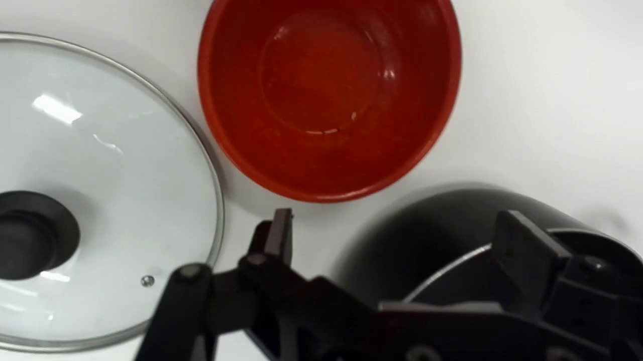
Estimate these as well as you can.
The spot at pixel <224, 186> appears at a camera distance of 29 centimetres.
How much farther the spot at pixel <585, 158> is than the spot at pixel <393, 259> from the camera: 9 centimetres.
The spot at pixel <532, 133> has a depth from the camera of 33 centimetres.
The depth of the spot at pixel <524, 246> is 14 centimetres.
